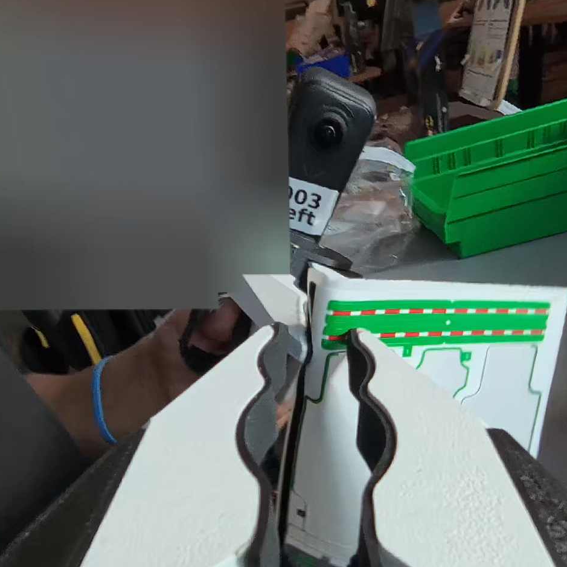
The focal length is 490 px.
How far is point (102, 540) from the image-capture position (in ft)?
0.225

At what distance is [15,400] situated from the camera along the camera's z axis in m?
0.281

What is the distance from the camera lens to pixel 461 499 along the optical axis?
7.2 cm

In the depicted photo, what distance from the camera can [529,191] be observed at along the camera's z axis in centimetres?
55.0

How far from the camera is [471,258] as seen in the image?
58.3cm

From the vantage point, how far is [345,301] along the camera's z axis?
0.478 ft
